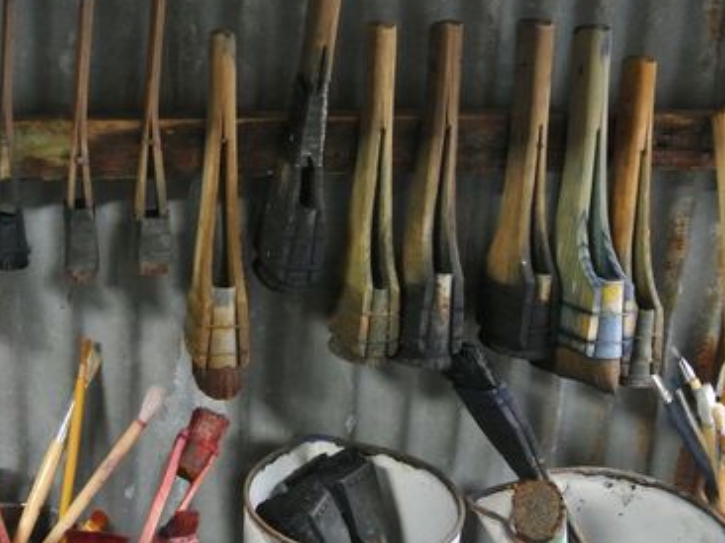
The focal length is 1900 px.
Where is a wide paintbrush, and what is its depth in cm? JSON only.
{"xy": [371, 222], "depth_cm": 98.3}
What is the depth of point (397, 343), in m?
0.991
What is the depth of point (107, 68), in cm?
97.1
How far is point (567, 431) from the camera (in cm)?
111.1
